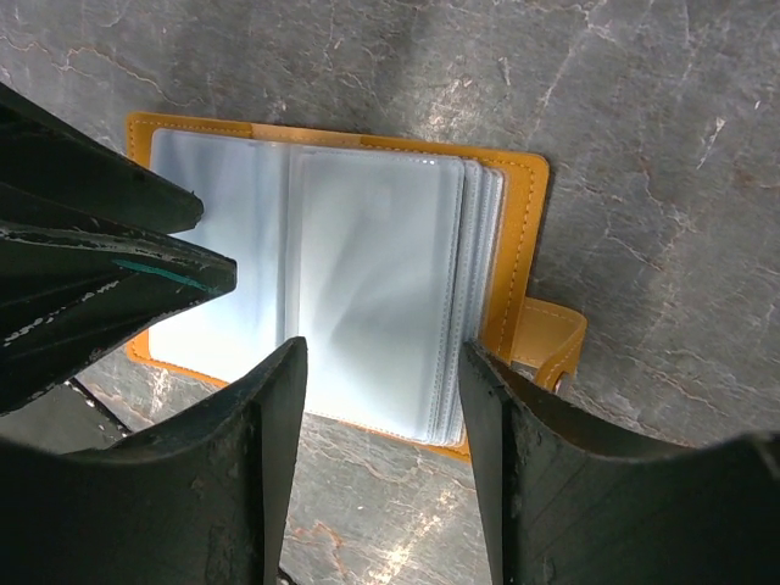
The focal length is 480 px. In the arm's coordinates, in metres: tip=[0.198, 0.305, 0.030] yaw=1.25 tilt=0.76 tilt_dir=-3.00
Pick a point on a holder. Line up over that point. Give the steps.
Holder: at (367, 256)
Spot straight below the gripper: (394, 340)
Gap right in the picture ≈ -0.008 m
Gap up in the picture ≈ 0.028 m
Picture right, in the arm's axes = (cos(yaw), sin(yaw)) = (cos(1.25), sin(1.25)) = (0.315, 0.949)
Picture up, in the arm's axes = (-sin(yaw), cos(yaw)) = (-0.949, 0.315)
Move = gap right × picture right + gap up × picture up = -0.008 × (0.315, 0.949) + 0.028 × (-0.949, 0.315) = (-0.029, 0.001) m
New position = tip + move = (0.198, 0.305) + (-0.029, 0.001) = (0.169, 0.306) m
Distance to move = √((-0.029)² + 0.001²) = 0.029 m
Lined up before moving (within 0.02 m)? 0.029 ≥ 0.02, so no
